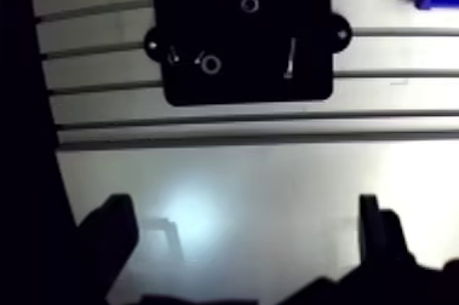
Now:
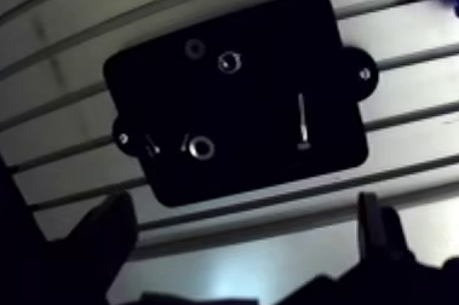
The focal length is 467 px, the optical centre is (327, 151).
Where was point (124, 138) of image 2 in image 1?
[152, 45]
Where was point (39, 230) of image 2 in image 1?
[51, 115]
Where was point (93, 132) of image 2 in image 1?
[127, 37]
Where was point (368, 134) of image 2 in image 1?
[335, 80]
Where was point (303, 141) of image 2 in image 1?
[288, 72]
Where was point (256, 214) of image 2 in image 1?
[236, 127]
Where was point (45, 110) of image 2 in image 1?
[91, 13]
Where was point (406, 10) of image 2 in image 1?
out of view
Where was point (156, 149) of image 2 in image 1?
[176, 58]
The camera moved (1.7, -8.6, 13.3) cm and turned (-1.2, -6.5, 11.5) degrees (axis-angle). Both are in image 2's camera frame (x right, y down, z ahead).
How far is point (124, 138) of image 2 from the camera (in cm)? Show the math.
Same point in image 1: (152, 45)
Lens distortion: too large to triangulate
Estimated depth ~ 39.4 cm
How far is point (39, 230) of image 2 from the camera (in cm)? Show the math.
Same point in image 1: (51, 115)
Lens distortion: too large to triangulate
Estimated depth ~ 45.5 cm
